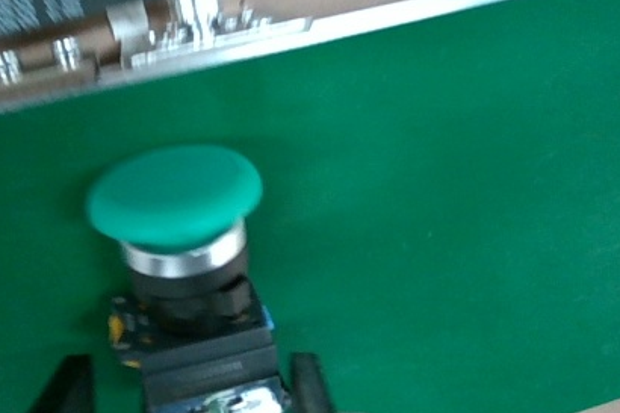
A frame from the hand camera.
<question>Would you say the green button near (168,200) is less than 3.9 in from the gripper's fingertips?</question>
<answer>Yes</answer>
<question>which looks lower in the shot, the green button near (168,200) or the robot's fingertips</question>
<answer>The robot's fingertips</answer>
